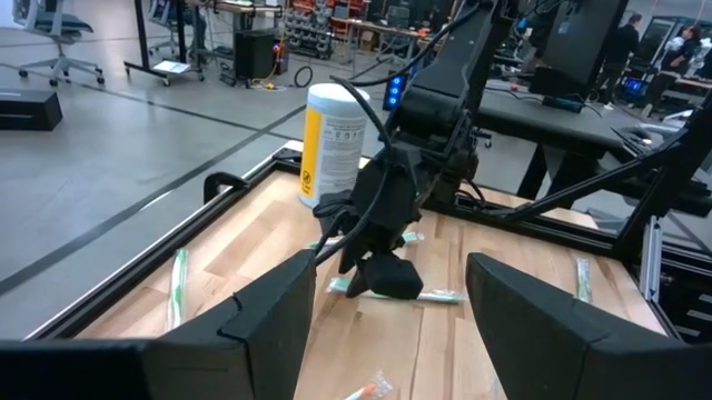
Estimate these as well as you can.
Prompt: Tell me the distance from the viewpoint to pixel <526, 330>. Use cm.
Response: roughly 7.5 cm

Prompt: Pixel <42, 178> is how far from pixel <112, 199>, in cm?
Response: roughly 49.0 cm

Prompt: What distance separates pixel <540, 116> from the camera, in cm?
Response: roughly 103.3 cm

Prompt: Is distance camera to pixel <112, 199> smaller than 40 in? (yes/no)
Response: no

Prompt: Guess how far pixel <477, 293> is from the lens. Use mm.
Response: roughly 98 mm

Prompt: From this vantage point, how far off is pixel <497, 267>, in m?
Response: roughly 0.093 m

